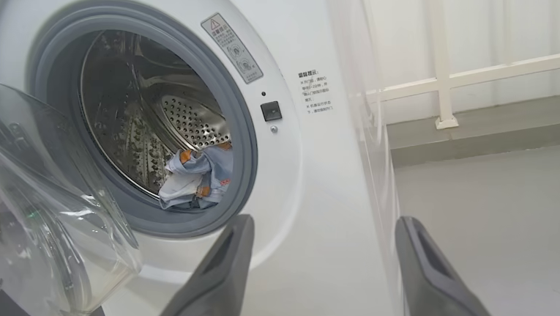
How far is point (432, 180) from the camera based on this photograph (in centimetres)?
95.5

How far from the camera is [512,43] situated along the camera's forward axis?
3.197 ft

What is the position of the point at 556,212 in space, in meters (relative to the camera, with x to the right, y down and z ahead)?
(0.580, 0.114, 0.698)

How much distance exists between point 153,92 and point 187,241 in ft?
1.199

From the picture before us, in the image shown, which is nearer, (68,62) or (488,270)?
(68,62)

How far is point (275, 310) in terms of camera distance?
0.530m

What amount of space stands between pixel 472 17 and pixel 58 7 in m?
0.990

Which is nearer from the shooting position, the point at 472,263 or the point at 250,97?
the point at 250,97

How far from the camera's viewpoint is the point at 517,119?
3.221 ft

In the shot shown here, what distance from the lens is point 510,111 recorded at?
3.379 ft

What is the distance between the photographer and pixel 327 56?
0.353 metres

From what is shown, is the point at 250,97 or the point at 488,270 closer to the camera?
the point at 250,97

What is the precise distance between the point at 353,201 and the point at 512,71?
86.3 centimetres

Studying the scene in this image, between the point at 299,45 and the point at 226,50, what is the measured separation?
0.286 feet

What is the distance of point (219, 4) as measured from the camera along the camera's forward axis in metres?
0.375

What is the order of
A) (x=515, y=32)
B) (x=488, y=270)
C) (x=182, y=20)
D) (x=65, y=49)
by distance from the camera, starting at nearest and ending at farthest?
1. (x=182, y=20)
2. (x=65, y=49)
3. (x=488, y=270)
4. (x=515, y=32)

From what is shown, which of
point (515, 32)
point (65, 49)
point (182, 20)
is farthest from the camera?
point (515, 32)

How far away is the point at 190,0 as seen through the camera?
0.383m

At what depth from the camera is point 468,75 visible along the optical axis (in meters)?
1.023

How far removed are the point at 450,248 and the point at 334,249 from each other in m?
0.388

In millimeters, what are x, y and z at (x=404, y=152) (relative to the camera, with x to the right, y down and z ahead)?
(372, -18, 1050)

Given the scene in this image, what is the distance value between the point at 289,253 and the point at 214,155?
19.1 centimetres

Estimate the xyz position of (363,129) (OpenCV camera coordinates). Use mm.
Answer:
(101, -35, 429)
